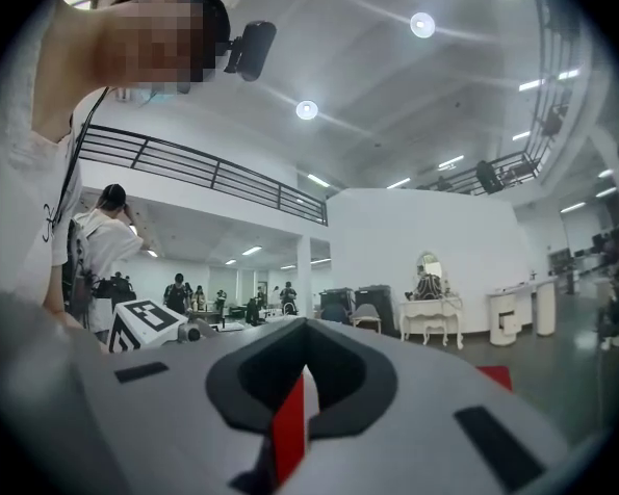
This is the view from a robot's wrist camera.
Between the surface at (328,157) and the surface at (371,213), the one more in the foreground is the surface at (371,213).
The distance from the surface at (224,236) to the surface at (395,231) is 3.61 m.
Of the surface at (251,127) and the surface at (403,259), the one sitting further away is the surface at (251,127).
The scene depth at the surface at (224,236) is 3.26 m.
From the lens, the surface at (395,231) is about 2.82 m away.
